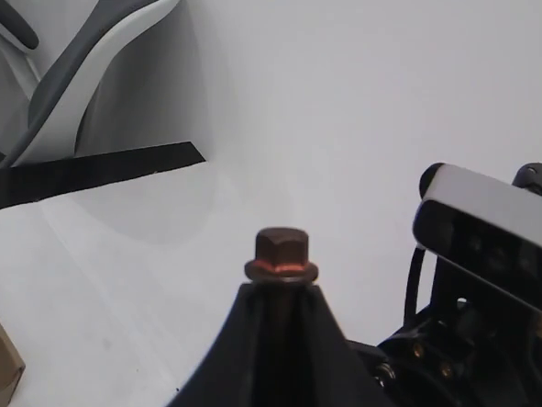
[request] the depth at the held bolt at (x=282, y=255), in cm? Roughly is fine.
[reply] It's 11 centimeters away.
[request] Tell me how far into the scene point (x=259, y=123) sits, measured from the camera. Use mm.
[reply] Around 646 millimeters.
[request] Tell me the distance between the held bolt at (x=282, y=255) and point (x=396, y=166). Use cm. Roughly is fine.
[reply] I get 48 centimeters.
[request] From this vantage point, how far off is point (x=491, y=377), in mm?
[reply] Approximately 186 millimeters.
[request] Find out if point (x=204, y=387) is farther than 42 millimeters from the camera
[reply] Yep.
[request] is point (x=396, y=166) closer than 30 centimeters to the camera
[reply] Nope.
